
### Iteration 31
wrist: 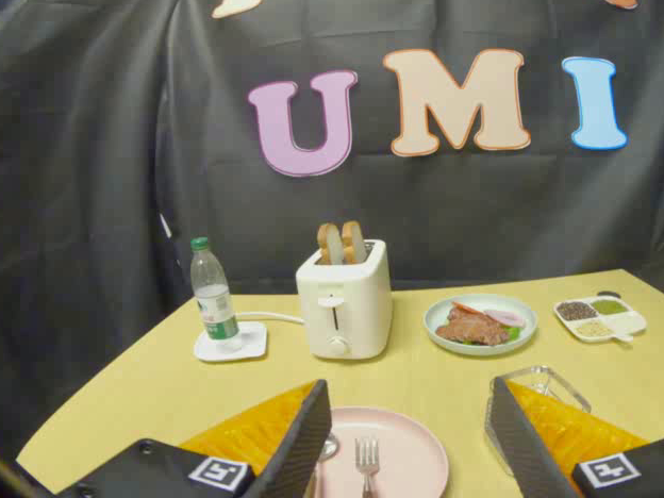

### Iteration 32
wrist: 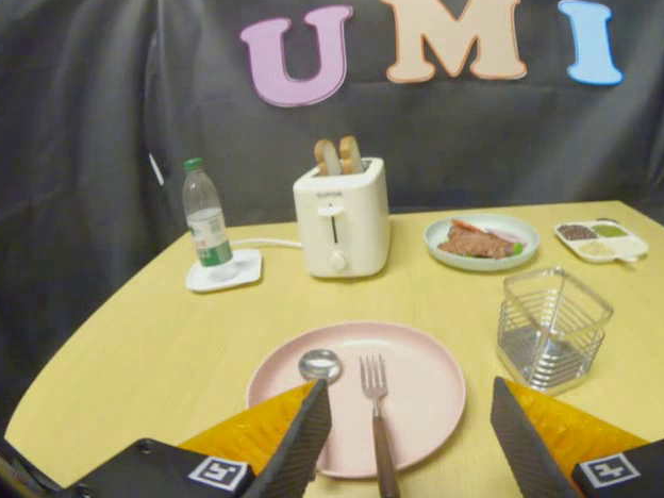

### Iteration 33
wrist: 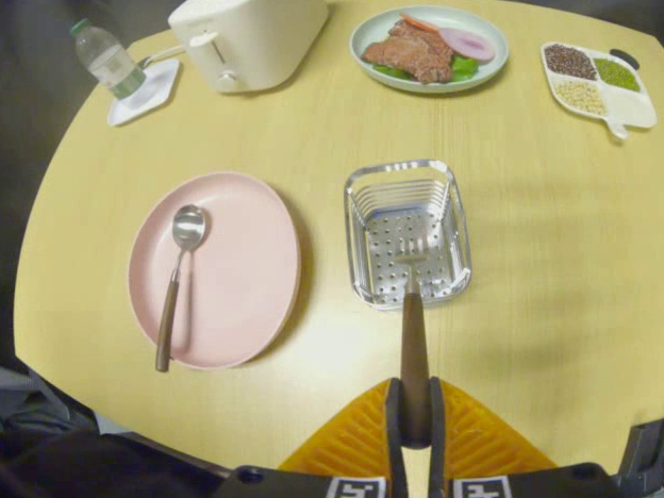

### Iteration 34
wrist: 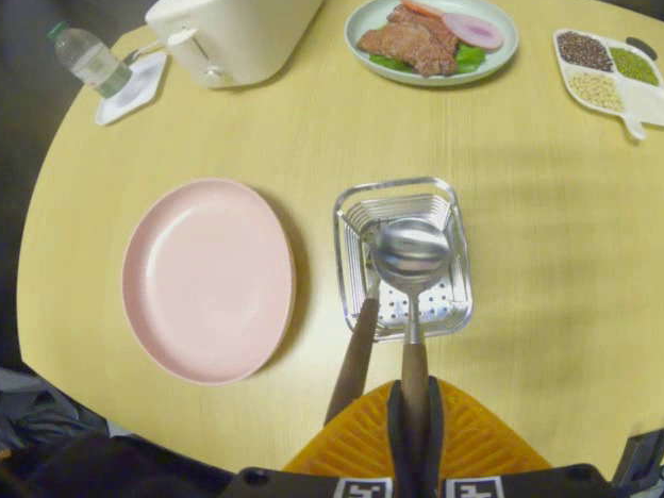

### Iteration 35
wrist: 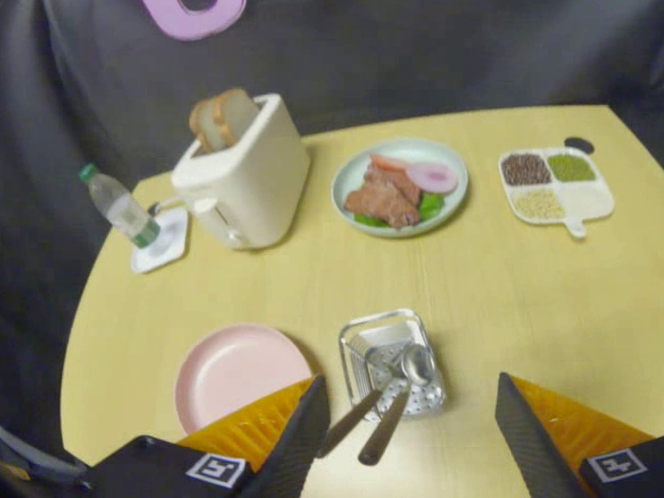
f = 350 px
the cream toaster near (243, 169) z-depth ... 16.8 inches
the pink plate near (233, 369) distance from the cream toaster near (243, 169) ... 11.4 inches
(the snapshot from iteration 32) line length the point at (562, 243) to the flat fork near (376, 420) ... 19.9 inches
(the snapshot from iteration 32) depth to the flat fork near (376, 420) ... 10.5 inches
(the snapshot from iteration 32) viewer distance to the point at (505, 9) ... 23.0 inches
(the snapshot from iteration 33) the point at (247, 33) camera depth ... 12.1 inches
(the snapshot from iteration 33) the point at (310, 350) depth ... 12.0 inches
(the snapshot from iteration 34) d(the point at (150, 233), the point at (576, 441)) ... 19.3 inches
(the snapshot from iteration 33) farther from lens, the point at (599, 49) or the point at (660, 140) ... The point at (599, 49)
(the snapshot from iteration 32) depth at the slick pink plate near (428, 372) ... 12.4 inches
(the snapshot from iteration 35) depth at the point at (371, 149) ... 22.6 inches
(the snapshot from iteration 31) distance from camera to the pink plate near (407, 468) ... 11.6 inches
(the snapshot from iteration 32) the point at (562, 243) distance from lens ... 21.1 inches
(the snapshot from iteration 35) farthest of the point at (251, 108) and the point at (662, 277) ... The point at (251, 108)
